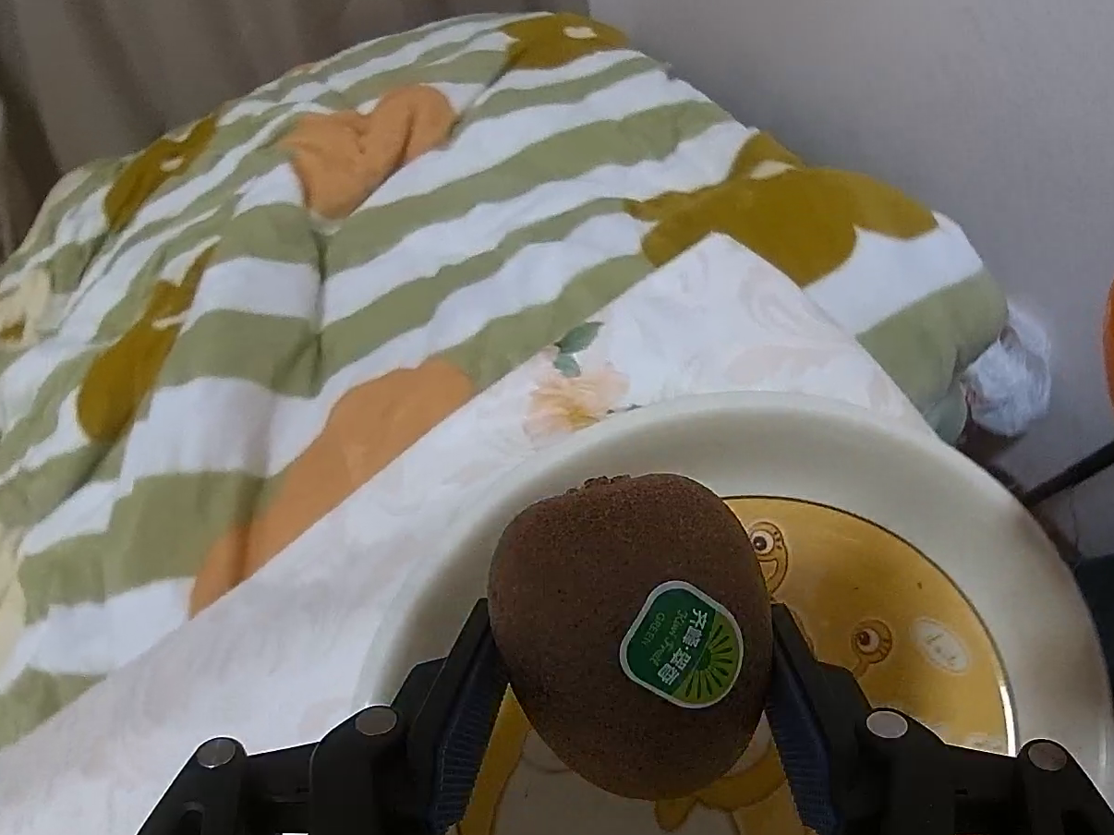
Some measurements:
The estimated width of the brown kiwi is 4.6 centimeters.
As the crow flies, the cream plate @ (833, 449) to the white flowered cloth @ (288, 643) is 17.1 centimeters.
